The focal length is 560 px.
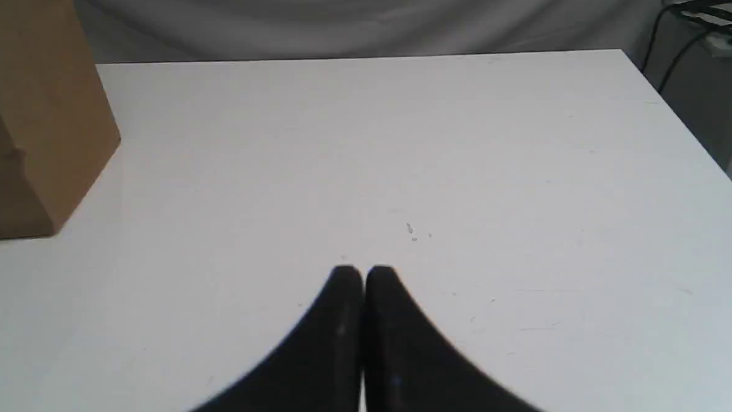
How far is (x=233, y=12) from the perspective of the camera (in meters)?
1.065

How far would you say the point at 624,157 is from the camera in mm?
439

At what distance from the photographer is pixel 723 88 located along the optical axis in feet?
2.520

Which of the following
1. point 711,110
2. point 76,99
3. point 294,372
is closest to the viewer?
point 294,372

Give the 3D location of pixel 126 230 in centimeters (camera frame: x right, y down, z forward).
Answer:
(-16.8, 1.7, 39.7)

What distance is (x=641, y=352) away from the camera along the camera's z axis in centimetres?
30.0

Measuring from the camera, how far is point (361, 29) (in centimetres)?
111.9

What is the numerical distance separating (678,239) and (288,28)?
0.896m

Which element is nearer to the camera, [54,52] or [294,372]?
[294,372]

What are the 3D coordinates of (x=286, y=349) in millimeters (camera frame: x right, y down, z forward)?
(-11, 21, 82)

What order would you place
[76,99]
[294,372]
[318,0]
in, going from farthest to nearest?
[318,0]
[76,99]
[294,372]

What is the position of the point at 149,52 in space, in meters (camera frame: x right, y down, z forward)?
(-0.425, -0.302, 1.094)

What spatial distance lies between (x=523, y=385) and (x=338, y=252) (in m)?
0.138

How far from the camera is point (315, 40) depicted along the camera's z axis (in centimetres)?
112.1

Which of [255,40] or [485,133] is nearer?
[485,133]

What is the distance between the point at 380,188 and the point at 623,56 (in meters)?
0.340

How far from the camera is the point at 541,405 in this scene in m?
0.279

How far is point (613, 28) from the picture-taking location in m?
1.016

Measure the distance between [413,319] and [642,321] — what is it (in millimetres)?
268

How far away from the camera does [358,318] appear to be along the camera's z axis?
95 mm

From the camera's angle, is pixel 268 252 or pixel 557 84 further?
pixel 557 84

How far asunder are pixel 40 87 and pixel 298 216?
19.9 cm

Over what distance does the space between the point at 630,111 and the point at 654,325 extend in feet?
0.807
